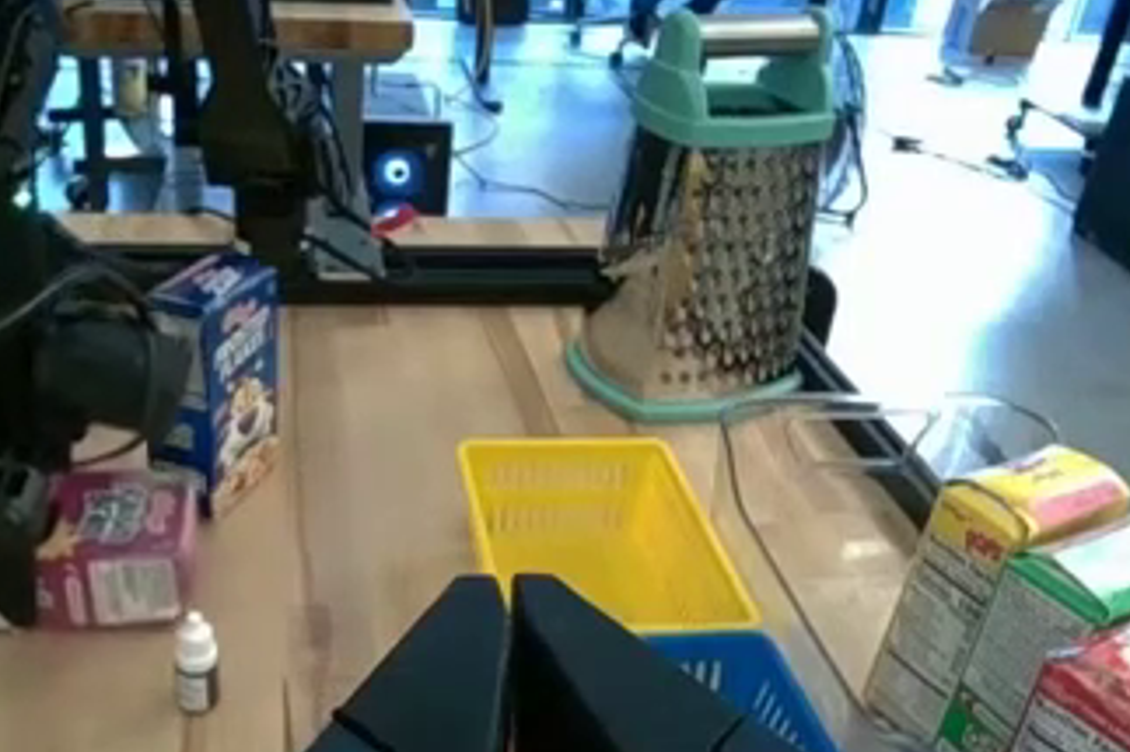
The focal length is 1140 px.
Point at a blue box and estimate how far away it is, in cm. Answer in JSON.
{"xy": [211, 302], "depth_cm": 56.5}
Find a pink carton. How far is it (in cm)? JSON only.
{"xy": [120, 547], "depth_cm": 52.4}
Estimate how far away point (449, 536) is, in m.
0.62
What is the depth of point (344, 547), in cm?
60.5
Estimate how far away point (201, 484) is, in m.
0.61
